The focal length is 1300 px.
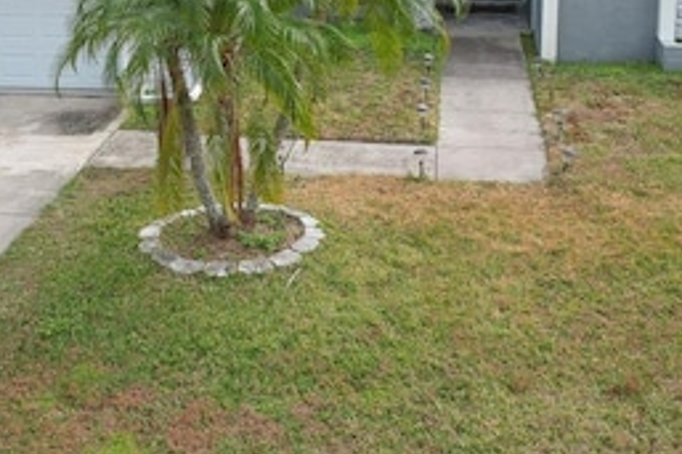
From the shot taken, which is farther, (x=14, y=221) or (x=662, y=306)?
(x=14, y=221)

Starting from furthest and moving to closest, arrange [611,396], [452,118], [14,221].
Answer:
1. [452,118]
2. [14,221]
3. [611,396]

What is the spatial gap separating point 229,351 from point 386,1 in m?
2.96

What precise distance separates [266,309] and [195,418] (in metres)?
1.45

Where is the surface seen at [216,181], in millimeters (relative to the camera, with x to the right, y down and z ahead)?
(-924, -334, 9537)

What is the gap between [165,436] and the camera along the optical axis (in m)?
6.89

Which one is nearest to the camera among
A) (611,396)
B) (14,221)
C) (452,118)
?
(611,396)

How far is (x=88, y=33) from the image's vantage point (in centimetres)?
831

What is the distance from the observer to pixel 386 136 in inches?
499

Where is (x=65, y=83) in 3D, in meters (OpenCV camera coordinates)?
(-3.12, -1.62, 14.49)

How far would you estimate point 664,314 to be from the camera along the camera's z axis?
853 cm

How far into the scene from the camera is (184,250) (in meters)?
9.32

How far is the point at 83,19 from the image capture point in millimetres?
8393

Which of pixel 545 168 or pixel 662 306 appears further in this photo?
pixel 545 168

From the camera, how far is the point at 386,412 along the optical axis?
721cm

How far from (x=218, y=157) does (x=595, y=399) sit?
3380 mm

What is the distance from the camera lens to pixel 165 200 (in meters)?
9.05

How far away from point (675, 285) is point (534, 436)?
2499mm

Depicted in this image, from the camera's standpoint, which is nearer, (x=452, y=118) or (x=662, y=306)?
(x=662, y=306)

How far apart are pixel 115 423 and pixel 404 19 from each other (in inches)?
156

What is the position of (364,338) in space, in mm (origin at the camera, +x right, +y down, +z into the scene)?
(144, 689, 8046)

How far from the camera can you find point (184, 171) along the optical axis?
983cm

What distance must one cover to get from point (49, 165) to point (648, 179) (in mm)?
5346
